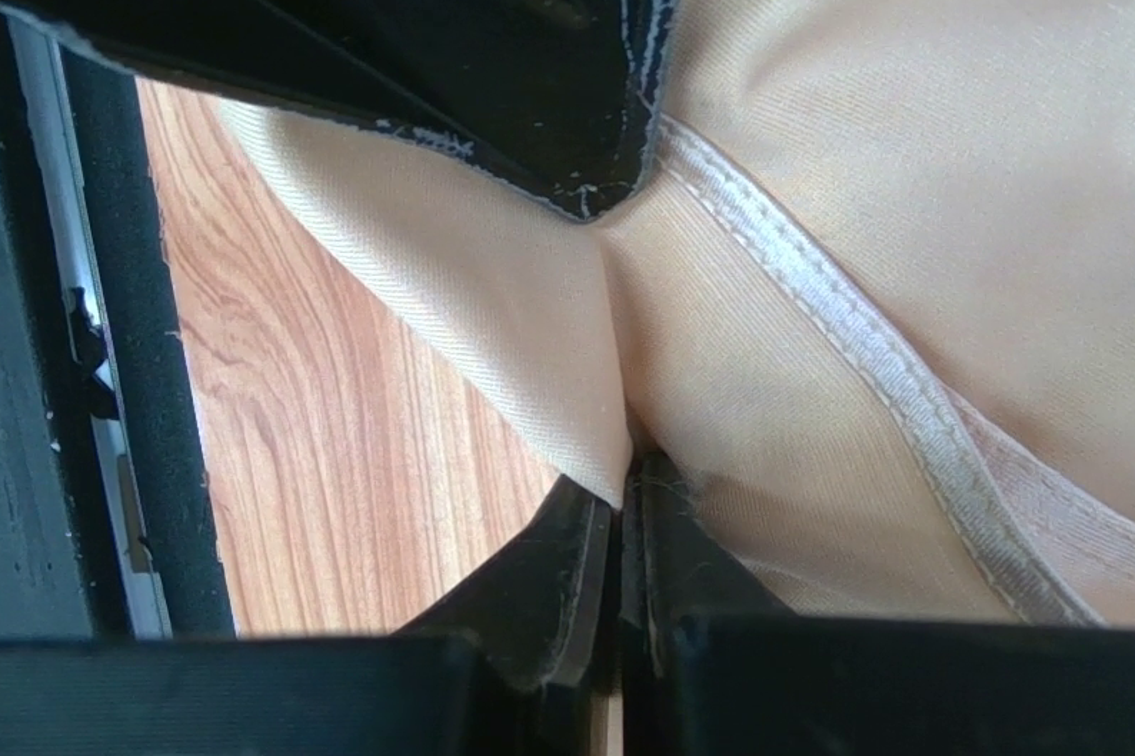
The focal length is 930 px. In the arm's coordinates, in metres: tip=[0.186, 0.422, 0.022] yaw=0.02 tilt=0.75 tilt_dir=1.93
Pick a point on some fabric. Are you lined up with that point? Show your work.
Fabric: pixel (1107, 103)
Where the gripper would land, going straight down: (622, 463)
Gap right in the image ≈ 0.068 m
Gap up in the image ≈ 0.056 m
Image right, in the arm's axes = (cos(yaw), sin(yaw)) = (cos(0.02), sin(0.02)) = (1.000, 0.020)
Image up, in the arm's axes = (-sin(yaw), cos(yaw)) = (-0.020, 1.000)
Move = gap right × image right + gap up × image up = 0.068 × (1.000, 0.020) + 0.056 × (-0.020, 1.000) = (0.067, 0.057) m
Target = tip + move = (0.186, 0.422) + (0.067, 0.057) = (0.253, 0.479) m
Distance to move = √(0.067² + 0.057²) = 0.088 m
Lined up (within 0.02 m)? 0.088 ≥ 0.02, so no
